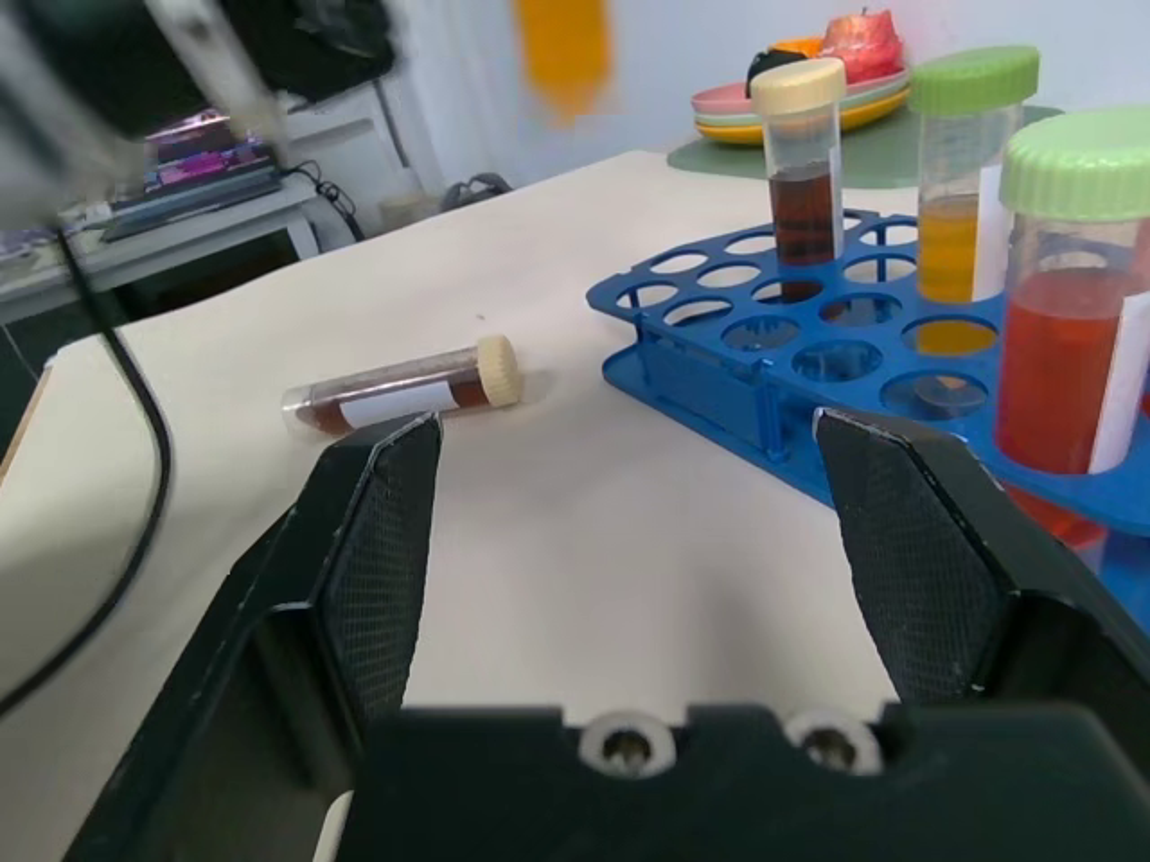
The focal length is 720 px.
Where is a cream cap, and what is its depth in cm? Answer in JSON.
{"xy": [804, 85], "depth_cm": 24.0}
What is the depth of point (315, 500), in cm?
7.1
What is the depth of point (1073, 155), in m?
0.150
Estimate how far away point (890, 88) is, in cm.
60.6
